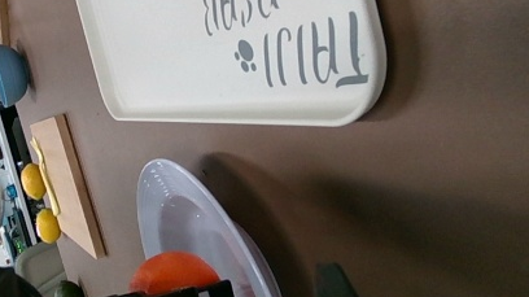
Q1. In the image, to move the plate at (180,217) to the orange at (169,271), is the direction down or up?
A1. down

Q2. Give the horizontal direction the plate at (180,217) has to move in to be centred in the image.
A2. right

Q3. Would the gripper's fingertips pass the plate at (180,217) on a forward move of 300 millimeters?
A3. yes

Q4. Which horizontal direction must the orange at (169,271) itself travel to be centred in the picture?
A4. right

